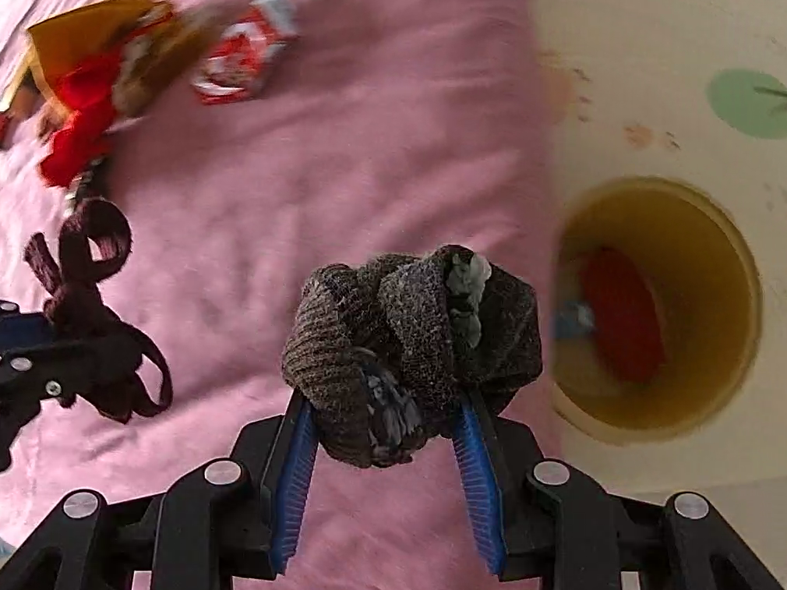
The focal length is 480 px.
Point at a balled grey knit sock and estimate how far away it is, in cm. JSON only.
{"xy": [410, 325], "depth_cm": 10.7}
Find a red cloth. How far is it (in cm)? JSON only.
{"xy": [75, 130], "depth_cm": 31.3}
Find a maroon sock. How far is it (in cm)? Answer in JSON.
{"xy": [90, 255], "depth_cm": 15.7}
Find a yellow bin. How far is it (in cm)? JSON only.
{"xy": [729, 286], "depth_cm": 45.9}
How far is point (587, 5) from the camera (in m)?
0.80
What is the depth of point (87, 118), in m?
0.32
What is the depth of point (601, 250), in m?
0.67
